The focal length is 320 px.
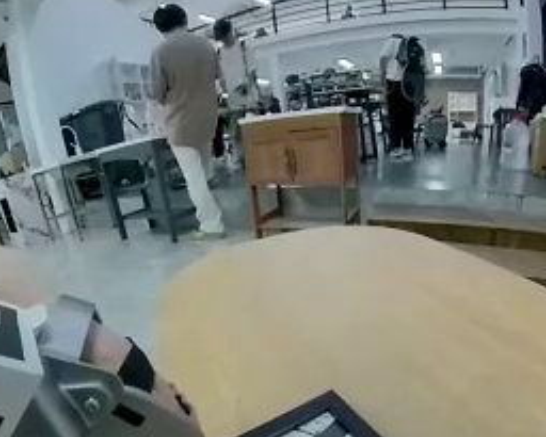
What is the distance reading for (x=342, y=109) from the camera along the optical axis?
5.386 feet

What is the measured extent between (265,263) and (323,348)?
25.5 cm

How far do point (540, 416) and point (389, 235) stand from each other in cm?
45.8

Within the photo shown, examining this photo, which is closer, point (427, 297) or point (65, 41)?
point (427, 297)

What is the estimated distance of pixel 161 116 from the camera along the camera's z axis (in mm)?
2124

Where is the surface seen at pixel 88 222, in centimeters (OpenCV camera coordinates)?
(-208.5, -1.6, 345.3)

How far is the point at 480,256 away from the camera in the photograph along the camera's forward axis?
1.328 metres

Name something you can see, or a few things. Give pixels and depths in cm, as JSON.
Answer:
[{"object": "wooden counter", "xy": [303, 158], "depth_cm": 175.4}]

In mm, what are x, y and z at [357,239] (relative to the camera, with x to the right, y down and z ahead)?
(164, 39, 623)

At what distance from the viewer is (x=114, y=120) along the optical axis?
346.2 centimetres

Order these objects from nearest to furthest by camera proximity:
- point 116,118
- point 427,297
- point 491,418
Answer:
point 491,418
point 427,297
point 116,118

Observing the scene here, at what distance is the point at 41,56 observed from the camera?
10.648ft

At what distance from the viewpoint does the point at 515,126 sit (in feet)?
8.592

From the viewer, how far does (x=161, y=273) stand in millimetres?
1932

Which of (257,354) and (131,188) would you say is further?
(131,188)

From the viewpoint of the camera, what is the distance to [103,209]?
10.976 ft

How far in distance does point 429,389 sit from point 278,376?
0.473 feet

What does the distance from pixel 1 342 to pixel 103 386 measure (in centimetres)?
4.0
